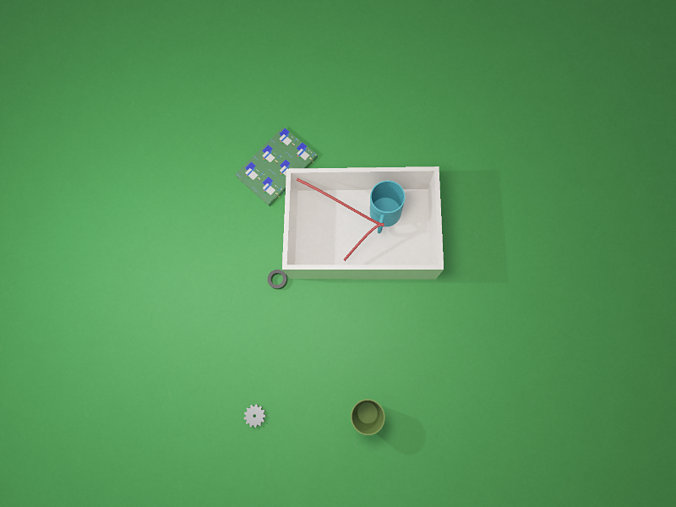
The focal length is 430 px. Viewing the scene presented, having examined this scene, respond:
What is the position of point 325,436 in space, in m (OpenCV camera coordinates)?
(-0.030, 0.442, 1.047)

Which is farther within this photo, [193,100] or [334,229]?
[193,100]

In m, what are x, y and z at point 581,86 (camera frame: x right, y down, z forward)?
(0.694, -0.475, 1.232)

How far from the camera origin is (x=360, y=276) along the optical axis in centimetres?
110.4

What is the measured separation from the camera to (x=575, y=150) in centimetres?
118.6

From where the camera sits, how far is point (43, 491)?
105.5 centimetres

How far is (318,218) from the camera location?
118.0cm

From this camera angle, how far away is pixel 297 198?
3.903ft

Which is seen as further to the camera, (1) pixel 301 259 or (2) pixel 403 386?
(1) pixel 301 259

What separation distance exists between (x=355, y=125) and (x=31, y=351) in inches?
41.97

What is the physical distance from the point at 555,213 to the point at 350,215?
1.784 feet

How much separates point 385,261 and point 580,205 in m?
0.539

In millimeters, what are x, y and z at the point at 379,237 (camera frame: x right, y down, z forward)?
(112, -42, 1156)

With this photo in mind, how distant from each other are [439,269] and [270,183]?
0.516m

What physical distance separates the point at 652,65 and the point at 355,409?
4.143ft

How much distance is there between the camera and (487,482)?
1.002 metres

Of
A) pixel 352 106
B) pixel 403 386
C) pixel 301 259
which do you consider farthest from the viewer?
pixel 352 106

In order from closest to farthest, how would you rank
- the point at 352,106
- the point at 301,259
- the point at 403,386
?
the point at 403,386
the point at 301,259
the point at 352,106

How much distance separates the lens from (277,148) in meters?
1.221

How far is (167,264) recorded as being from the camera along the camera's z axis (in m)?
1.177

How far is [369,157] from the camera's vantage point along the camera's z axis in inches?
47.94

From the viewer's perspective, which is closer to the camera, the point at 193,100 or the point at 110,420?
the point at 110,420

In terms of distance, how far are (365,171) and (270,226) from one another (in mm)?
304
